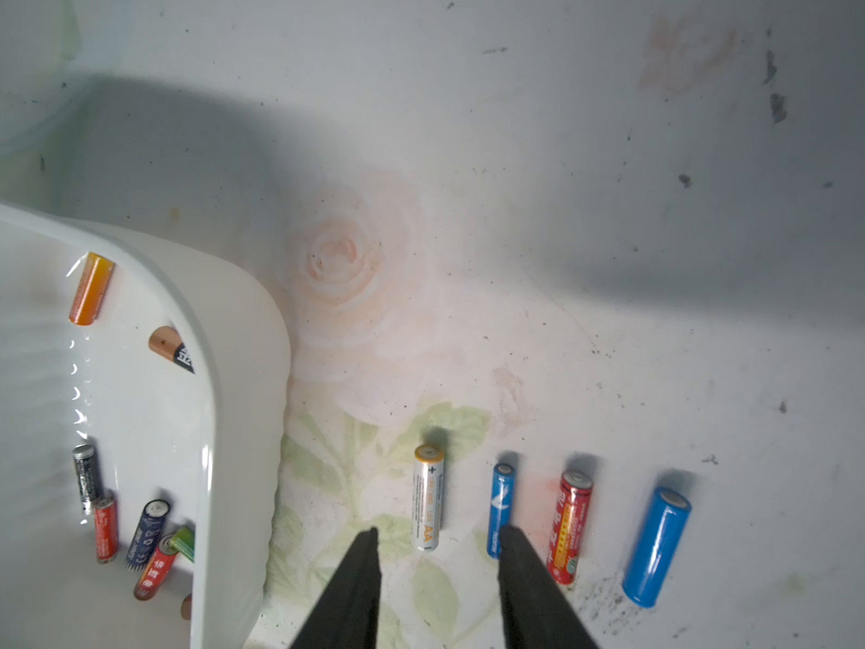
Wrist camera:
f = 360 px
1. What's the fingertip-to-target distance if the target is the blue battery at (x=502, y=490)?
roughly 3.3in
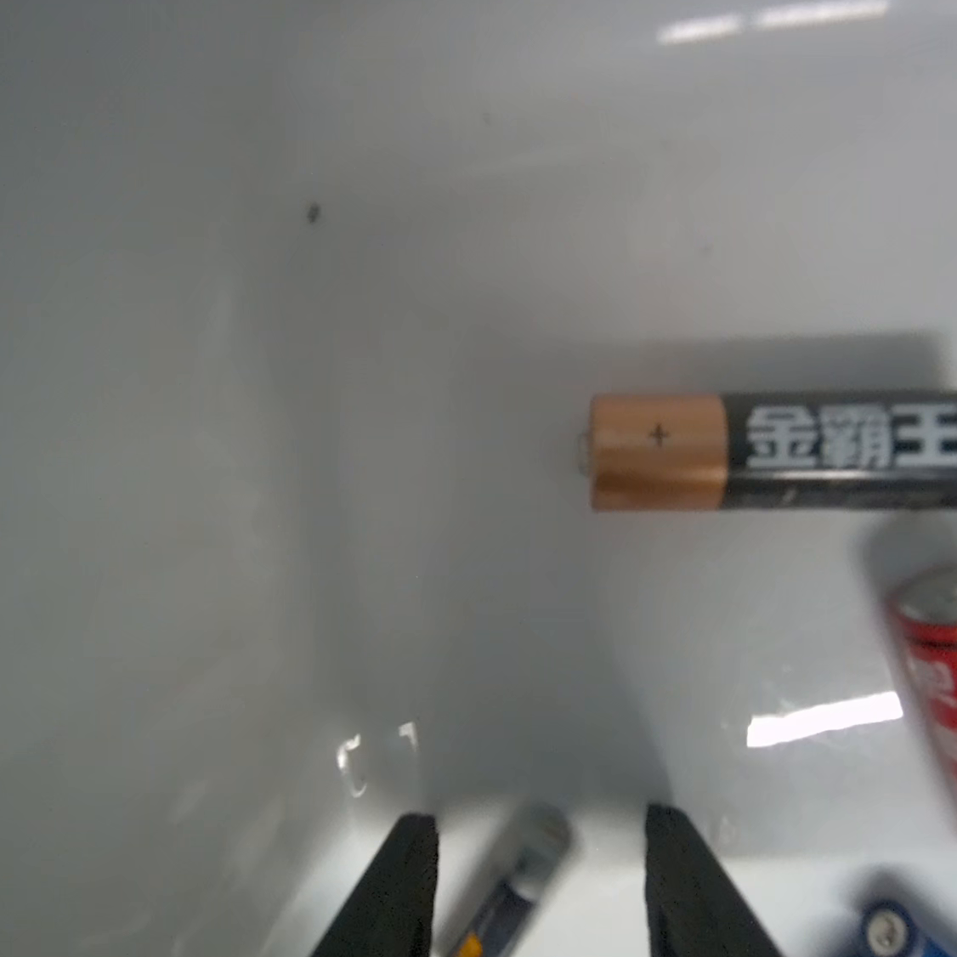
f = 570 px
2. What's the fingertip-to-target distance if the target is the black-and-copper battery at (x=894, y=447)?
roughly 2.9in
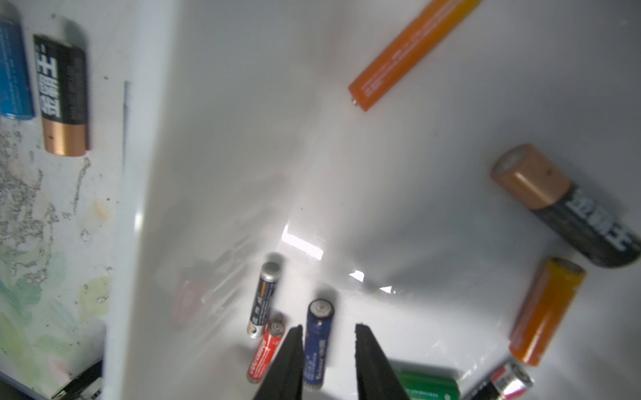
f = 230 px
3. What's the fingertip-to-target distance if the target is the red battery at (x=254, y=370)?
roughly 1.4in
